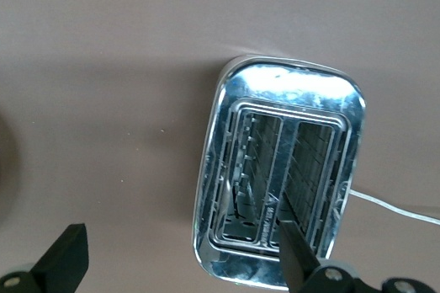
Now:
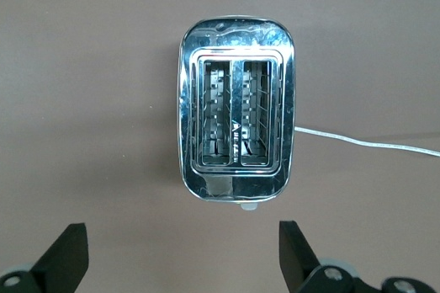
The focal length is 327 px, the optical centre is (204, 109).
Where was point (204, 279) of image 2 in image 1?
out of view
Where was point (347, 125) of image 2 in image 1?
[386, 188]
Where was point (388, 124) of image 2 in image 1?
[434, 195]
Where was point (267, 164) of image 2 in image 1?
hidden
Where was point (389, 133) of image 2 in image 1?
[433, 205]
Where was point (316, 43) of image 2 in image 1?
[371, 89]
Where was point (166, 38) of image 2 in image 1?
[194, 53]
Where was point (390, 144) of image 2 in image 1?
[432, 217]
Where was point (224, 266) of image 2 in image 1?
out of view
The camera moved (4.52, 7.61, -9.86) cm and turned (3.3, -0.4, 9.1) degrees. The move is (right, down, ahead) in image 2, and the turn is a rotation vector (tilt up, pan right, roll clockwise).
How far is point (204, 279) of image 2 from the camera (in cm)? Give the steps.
Same point in image 1: out of view, so can't triangulate
Depth ~ 64.2 cm
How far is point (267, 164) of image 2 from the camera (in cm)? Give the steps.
Same point in image 1: hidden, so can't triangulate
Depth ~ 43.3 cm
